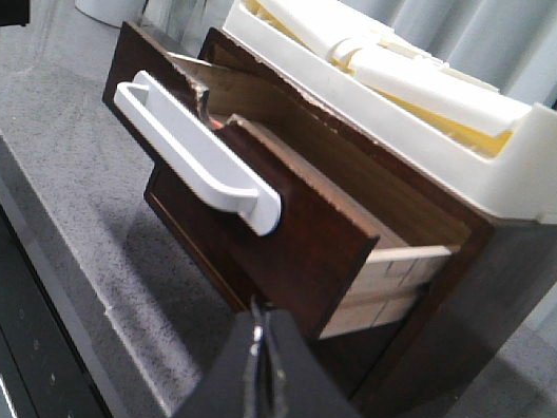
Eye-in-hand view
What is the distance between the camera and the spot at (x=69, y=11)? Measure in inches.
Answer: about 46.8 in
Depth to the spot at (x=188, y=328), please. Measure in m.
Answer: about 0.437 m
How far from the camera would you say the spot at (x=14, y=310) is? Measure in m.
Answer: about 0.578 m
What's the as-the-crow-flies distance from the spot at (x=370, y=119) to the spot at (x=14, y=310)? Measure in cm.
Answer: about 45.1 cm
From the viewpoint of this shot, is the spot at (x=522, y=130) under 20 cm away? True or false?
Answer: false
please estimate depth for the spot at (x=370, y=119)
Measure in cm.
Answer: about 38.8 cm
